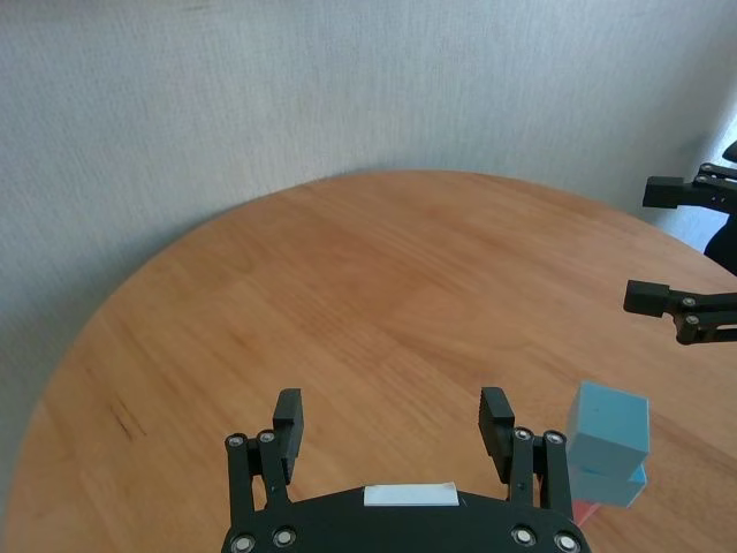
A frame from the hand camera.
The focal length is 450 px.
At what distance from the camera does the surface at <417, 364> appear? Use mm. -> ~349 millimeters.
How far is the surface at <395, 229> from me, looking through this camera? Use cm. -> ~48.5 centimeters.
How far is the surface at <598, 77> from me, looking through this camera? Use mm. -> ~732 millimeters.
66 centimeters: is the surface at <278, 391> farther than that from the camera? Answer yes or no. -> No.
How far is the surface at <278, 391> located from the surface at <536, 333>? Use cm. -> ~21.0 centimeters.
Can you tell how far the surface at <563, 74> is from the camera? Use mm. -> ~688 millimeters.
